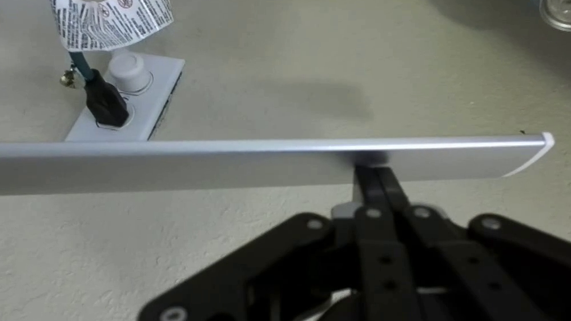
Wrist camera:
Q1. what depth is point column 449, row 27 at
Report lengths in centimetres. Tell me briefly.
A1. Maybe 39.2 cm.

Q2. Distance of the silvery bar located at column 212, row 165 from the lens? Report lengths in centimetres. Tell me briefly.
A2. 16.7 cm, roughly.

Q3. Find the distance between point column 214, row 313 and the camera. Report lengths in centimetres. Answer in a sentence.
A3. It's 8.8 cm away.

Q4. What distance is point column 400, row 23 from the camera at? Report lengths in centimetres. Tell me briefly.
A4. About 40.0 cm from the camera.

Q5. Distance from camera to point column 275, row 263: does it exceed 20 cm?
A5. Nope.

